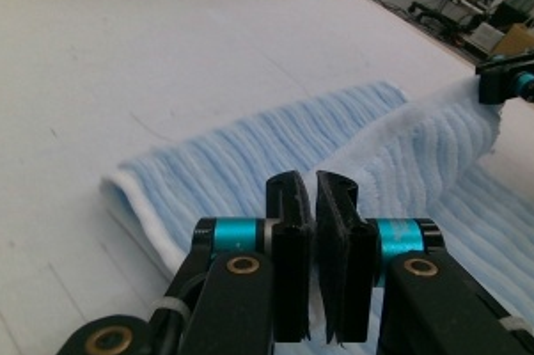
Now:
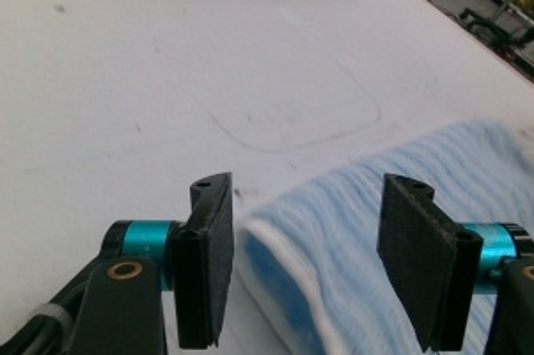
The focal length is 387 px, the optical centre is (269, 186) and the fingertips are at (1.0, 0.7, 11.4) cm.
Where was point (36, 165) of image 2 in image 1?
out of view
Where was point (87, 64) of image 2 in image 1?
out of view
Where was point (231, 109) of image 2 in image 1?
[153, 107]
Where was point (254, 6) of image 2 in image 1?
[179, 10]
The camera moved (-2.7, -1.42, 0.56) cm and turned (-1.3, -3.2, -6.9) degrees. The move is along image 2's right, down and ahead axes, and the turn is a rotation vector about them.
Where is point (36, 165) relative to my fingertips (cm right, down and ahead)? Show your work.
In image 1: out of view, so can't triangulate
Depth by eye ~ 15.3 cm
Right of the camera = (x - centre x) * depth / focal length = (36 - 269) * 15.3 / 387 = -9.2 cm
Down from the camera = (y - centre y) * depth / focal length = (165 - 186) * 15.3 / 387 = -0.8 cm
From the fingertips = (right, down, depth) - fingertips = (-9.2, -0.8, 15.3) - (1.0, 0.7, 11.4) = (-10.2, -1.5, 3.9) cm
Between the fingers? no
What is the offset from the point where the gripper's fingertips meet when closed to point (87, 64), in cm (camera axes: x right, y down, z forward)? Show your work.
In image 1: out of view, so can't triangulate
Depth by eye ~ 20.2 cm
Right of the camera = (x - centre x) * depth / focal length = (87 - 269) * 20.2 / 387 = -9.5 cm
Down from the camera = (y - centre y) * depth / focal length = (64 - 186) * 20.2 / 387 = -6.4 cm
From the fingertips = (right, down, depth) - fingertips = (-9.5, -6.4, 20.2) - (1.0, 0.7, 11.4) = (-10.5, -7.1, 8.8) cm
Between the fingers? no
